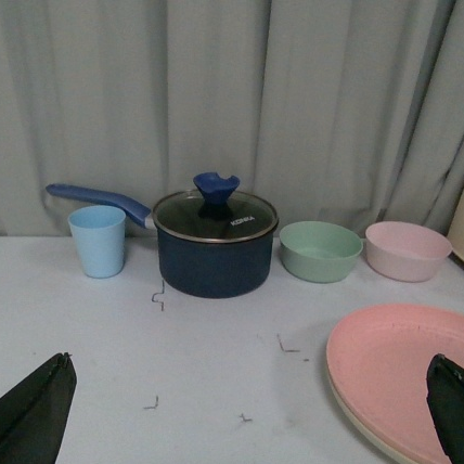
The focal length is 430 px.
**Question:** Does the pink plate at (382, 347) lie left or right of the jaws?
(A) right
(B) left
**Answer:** (A) right

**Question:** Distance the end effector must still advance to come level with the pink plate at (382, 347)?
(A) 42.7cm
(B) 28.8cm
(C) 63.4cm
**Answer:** (B) 28.8cm

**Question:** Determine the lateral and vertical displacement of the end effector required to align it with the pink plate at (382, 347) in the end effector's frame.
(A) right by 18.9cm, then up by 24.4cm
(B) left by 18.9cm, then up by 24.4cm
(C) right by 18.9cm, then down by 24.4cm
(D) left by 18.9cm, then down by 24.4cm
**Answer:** (C) right by 18.9cm, then down by 24.4cm

